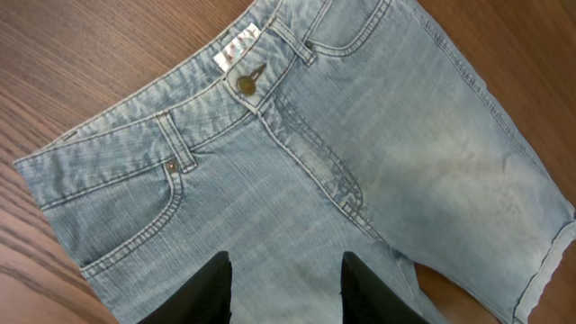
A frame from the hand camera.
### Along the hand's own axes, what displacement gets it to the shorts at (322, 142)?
3.4 cm right, then 3.8 cm down, then 20.1 cm forward

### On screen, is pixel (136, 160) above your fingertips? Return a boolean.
True

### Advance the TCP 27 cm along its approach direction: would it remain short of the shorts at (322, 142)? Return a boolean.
False

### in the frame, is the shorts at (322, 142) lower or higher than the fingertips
Higher

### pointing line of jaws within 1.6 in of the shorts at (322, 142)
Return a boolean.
False

